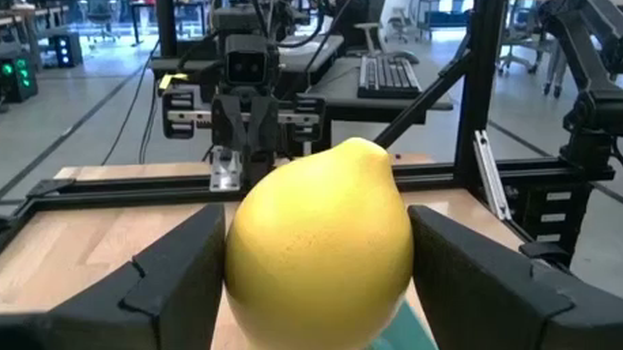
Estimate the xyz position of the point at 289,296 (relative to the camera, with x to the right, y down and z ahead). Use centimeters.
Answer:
(-0.4, 2.3, 8.4)

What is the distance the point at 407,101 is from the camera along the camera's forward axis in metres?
1.060

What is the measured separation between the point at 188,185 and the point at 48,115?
162.22 inches

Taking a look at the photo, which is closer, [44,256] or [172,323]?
[172,323]

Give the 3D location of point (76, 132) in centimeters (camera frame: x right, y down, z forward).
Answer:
(-201.1, -35.9, 361.8)

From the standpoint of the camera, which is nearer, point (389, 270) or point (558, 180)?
point (389, 270)

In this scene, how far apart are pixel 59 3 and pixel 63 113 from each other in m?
1.794

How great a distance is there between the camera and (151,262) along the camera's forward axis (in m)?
0.074

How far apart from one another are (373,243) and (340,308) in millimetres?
14

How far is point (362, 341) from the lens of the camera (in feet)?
0.299

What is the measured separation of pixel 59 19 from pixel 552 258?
5914 millimetres

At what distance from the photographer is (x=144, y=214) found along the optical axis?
0.690 m

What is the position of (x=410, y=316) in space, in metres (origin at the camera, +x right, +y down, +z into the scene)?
(0.090, 0.130, 0.418)

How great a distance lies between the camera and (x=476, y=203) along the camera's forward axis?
2.438ft

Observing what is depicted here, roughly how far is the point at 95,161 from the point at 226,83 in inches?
117.65

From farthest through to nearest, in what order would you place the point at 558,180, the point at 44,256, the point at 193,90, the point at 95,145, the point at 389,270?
the point at 95,145 → the point at 558,180 → the point at 44,256 → the point at 193,90 → the point at 389,270

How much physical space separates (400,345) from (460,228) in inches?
14.65

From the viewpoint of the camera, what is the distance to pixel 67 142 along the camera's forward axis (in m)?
3.415

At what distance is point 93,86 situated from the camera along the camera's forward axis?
16.447ft

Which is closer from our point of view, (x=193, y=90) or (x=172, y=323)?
(x=172, y=323)

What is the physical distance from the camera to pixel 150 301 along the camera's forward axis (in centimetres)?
6.2

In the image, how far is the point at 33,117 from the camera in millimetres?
3995

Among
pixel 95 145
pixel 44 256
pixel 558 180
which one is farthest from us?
pixel 95 145
